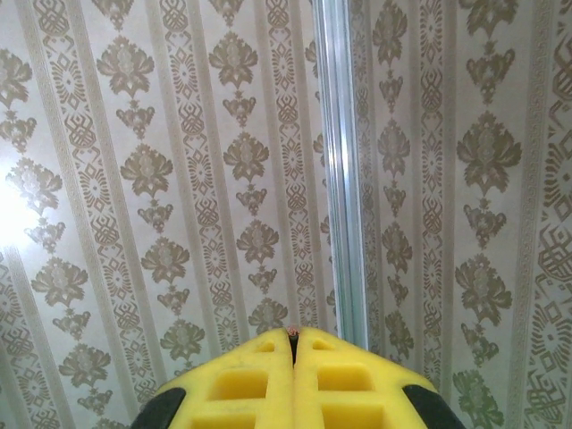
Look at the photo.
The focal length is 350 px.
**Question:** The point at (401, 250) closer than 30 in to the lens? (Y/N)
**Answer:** Y

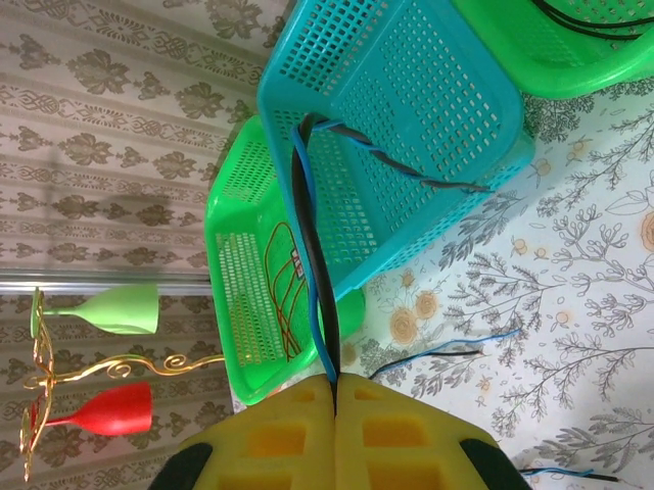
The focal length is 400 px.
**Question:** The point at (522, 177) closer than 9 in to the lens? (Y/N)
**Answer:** N

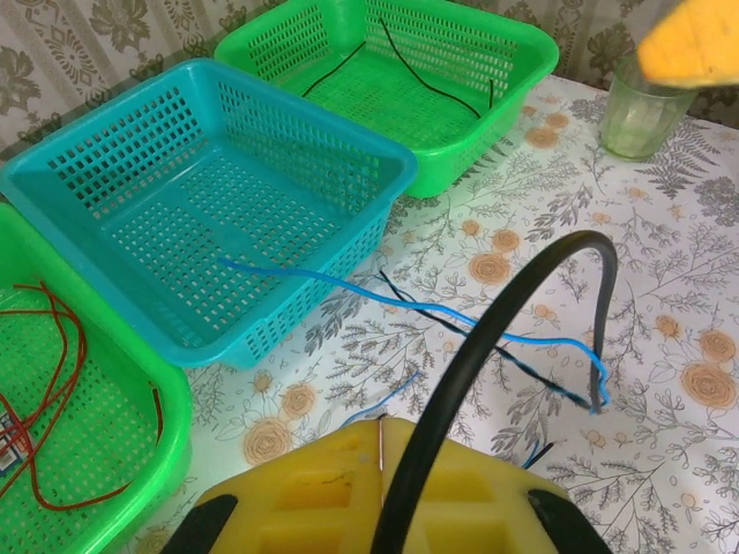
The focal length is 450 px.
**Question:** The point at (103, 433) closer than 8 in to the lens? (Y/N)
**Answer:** N

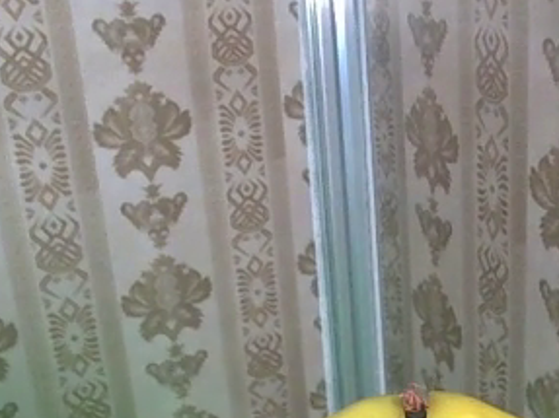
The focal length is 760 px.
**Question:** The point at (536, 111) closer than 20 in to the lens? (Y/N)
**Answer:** Y

